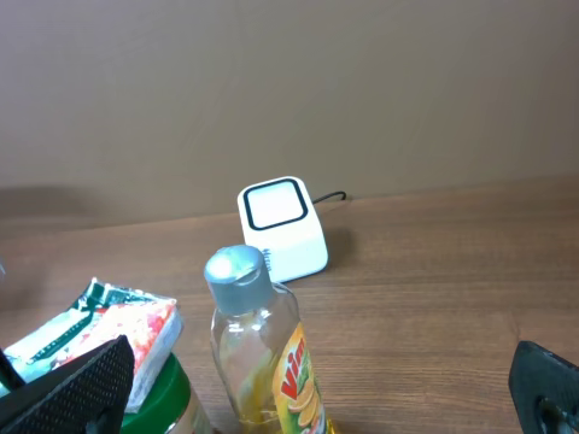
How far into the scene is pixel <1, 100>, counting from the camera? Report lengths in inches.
Roughly 27.5 in
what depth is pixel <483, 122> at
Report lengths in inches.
Roughly 20.5 in
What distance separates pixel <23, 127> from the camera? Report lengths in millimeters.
Roughly 716 mm
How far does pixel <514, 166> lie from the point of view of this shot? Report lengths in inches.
Roughly 21.3 in
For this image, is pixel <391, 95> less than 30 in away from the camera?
Yes
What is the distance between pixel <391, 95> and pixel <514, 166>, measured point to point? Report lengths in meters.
Roughly 0.208 m
